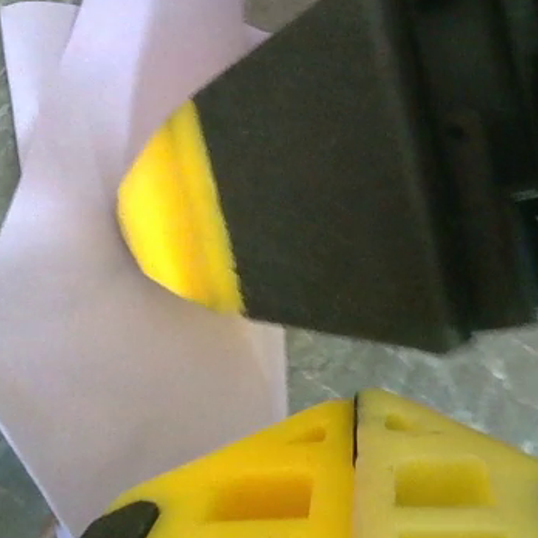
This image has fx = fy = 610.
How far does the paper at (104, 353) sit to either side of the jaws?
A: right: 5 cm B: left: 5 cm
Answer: B
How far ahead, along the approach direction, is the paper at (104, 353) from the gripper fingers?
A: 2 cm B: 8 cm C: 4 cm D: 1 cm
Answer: A
